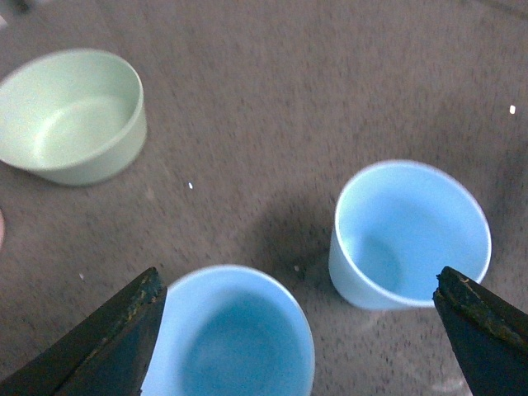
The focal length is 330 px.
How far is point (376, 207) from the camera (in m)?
0.22
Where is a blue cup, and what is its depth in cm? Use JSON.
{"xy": [409, 222], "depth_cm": 21.6}
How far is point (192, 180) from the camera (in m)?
0.27
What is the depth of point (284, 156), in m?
0.28
